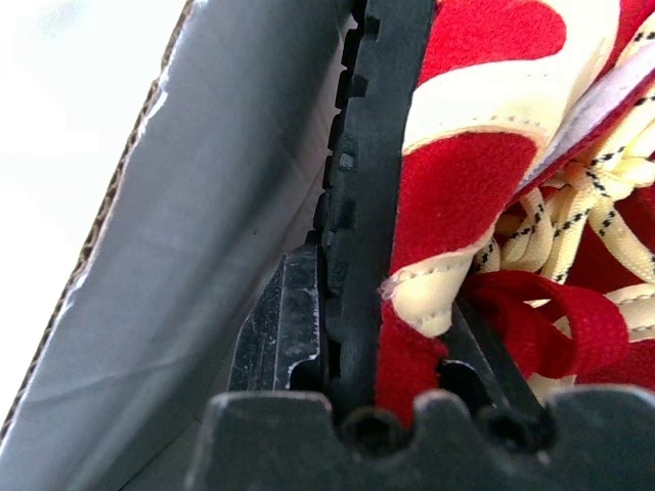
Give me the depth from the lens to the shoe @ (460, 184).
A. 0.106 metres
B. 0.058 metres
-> B
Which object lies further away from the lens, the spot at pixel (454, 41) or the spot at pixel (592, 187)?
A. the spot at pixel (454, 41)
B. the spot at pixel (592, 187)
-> B
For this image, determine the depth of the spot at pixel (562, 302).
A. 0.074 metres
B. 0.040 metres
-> A
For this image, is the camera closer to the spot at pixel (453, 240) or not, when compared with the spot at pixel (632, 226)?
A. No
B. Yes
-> B
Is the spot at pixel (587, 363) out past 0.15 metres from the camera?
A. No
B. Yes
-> A
